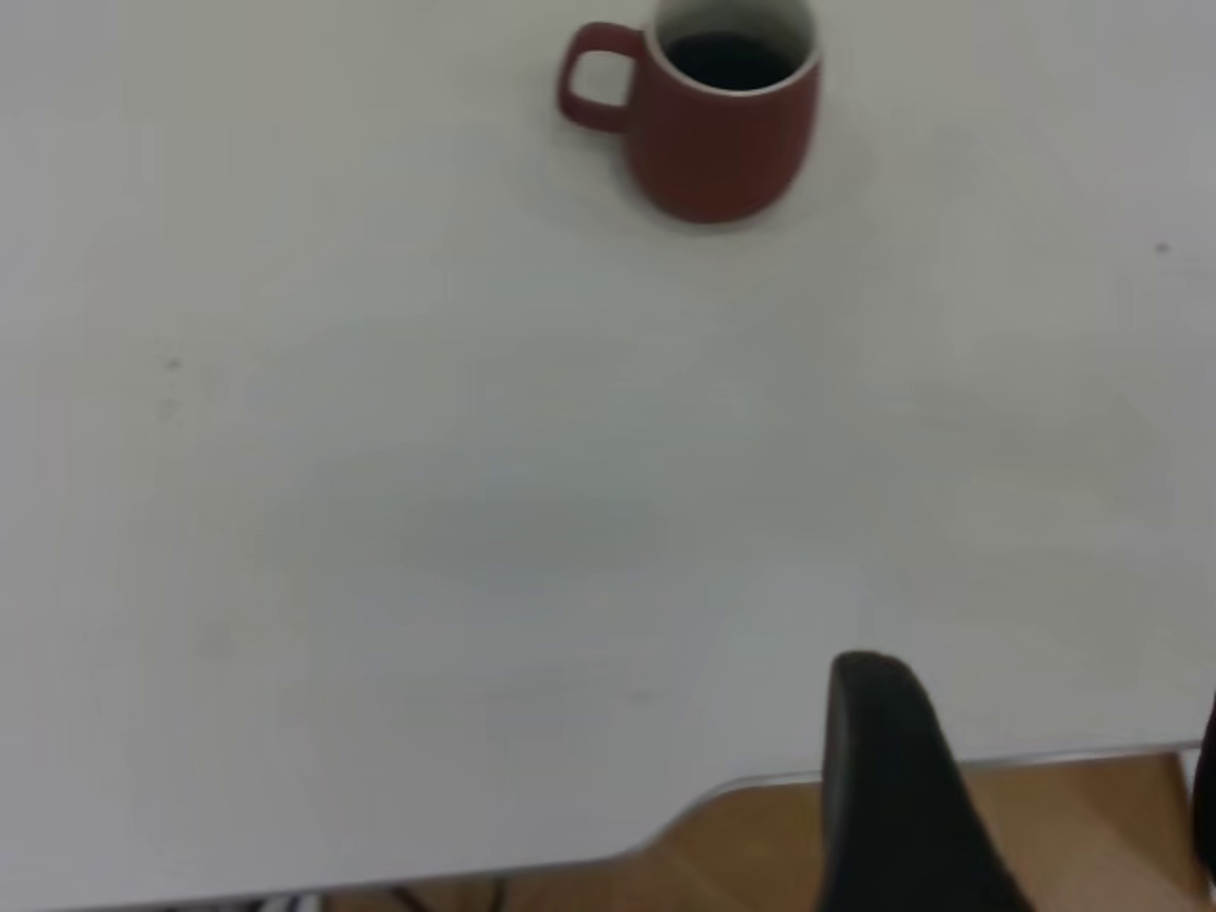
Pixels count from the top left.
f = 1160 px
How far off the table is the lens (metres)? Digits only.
0.471
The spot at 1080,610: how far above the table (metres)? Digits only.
0.000
